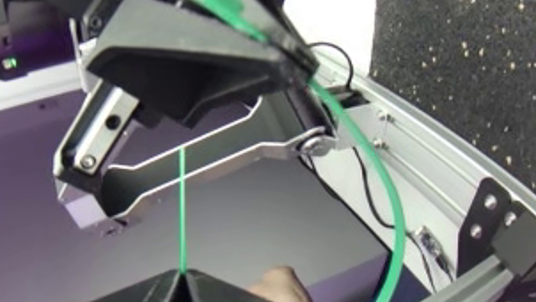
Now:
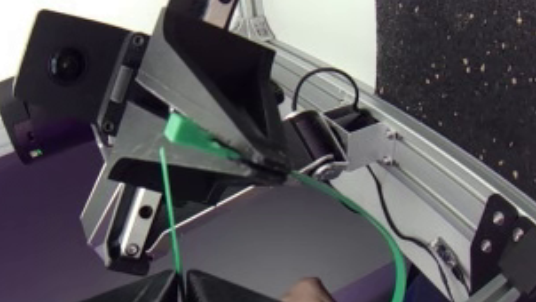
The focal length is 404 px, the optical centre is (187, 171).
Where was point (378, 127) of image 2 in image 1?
[370, 107]
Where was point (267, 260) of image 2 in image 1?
[238, 249]
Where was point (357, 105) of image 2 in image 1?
[350, 86]
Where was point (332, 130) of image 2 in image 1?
[323, 106]
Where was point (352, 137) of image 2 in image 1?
[343, 115]
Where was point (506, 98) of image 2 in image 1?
[504, 83]
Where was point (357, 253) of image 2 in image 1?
[335, 245]
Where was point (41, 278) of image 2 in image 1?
[10, 251]
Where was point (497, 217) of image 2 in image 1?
[489, 201]
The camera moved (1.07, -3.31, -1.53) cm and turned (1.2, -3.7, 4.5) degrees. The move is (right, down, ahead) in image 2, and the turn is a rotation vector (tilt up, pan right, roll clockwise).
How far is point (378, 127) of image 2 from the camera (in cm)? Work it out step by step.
In image 1: (370, 107)
Lens distortion: too large to triangulate
Depth ≈ 45.6 cm
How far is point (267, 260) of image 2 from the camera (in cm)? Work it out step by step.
In image 1: (238, 249)
Lens distortion: small
Corrected for the turn = (238, 249) rotated by (-1.2, 3.7, -4.5) degrees = (271, 253)
Disparity in y = 253 - 260 = -7 px, too small to triangulate
Depth ≈ 158.5 cm
